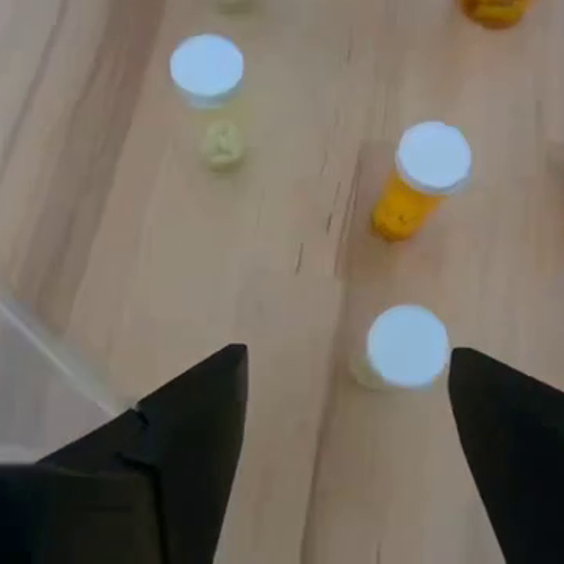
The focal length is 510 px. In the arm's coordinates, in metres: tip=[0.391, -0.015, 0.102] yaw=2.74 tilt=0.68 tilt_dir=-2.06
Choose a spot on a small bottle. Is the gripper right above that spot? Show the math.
Small bottle: at (406, 345)
Where the gripper would land: (320, 415)
Gap right in the picture ≈ 0.023 m
Gap up in the picture ≈ 0.016 m
Picture right, in the arm's axes = (cos(yaw), sin(yaw)) = (cos(2.74), sin(2.74)) = (-0.920, 0.391)
Picture up, in the arm's axes = (-sin(yaw), cos(yaw)) = (-0.391, -0.920)
Move = gap right × picture right + gap up × picture up = 0.023 × (-0.920, 0.391) + 0.016 × (-0.391, -0.920) = (-0.027, -0.006) m
New position = tip + move = (0.391, -0.015) + (-0.027, -0.006) = (0.364, -0.021) m
Distance to move = √((-0.027)² + (-0.006)²) = 0.028 m
Lined up (within 0.02 m)? 0.028 ≥ 0.02, so no
